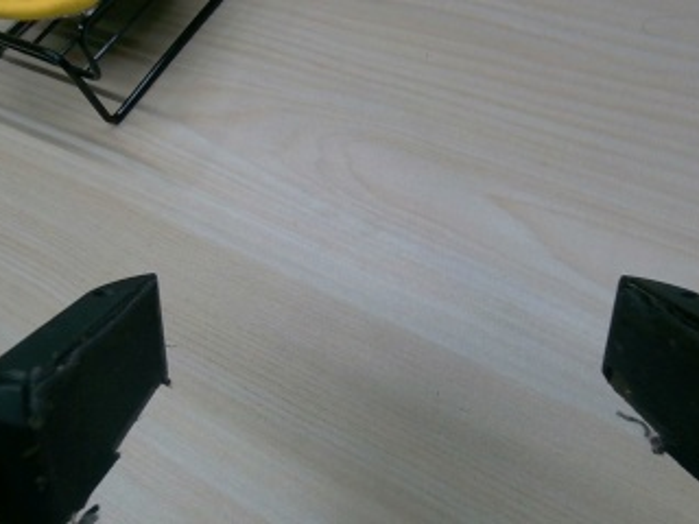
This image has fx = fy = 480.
Q1. Identify the one closer to the camera: point (149, 219) or point (378, 433).
A1. Point (378, 433).

Q2. Point (551, 97) — depth?
A2. 22.4 cm.

Q3. How far is point (409, 354) from me, looking through this camera?
A3. 17.9 cm.

Q4. Report the point-to-point distance between point (326, 302) and point (520, 498).
A4. 9.7 cm.

Q5. How far away does point (326, 302) sit from the point where this was shot?
A5. 19.1 cm.

